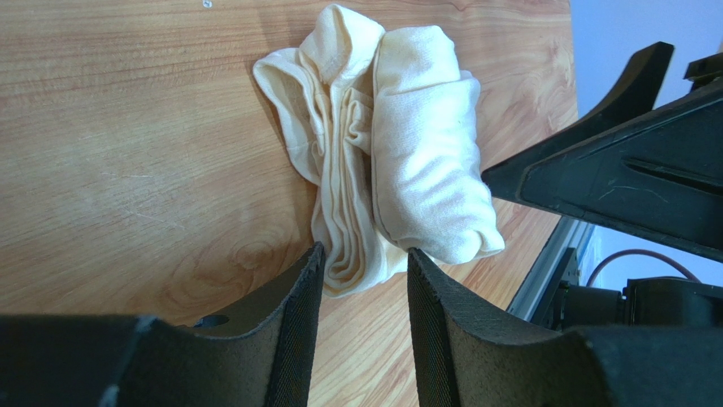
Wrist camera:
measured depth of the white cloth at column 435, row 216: 0.127 m
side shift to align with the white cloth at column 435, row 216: Right: 0.025 m
